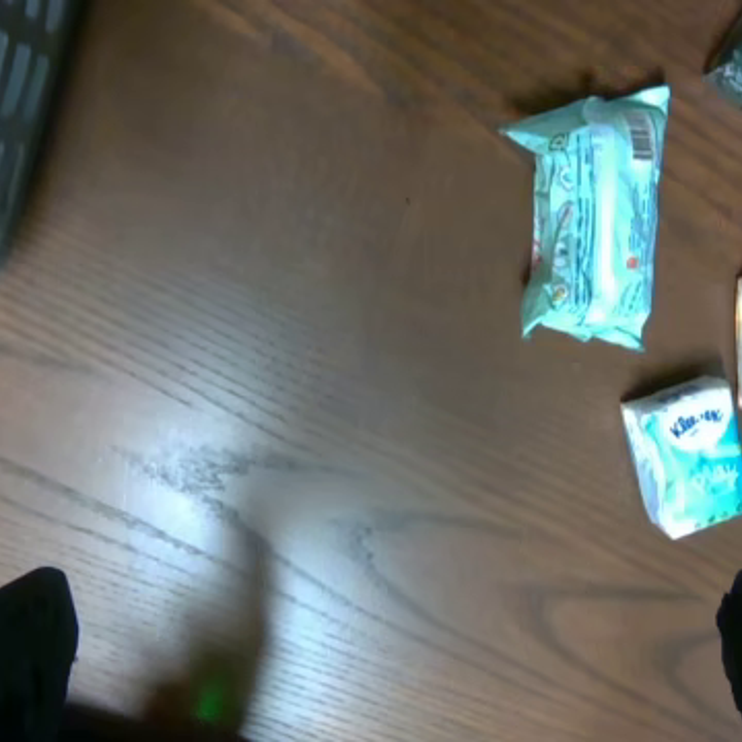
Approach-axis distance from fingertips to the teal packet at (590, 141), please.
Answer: It's 24.5 cm.
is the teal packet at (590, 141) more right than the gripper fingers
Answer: Yes
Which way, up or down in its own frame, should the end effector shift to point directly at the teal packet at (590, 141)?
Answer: Shift up.
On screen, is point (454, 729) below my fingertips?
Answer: Yes.
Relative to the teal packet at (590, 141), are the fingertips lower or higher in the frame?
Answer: The fingertips are lower in the frame.
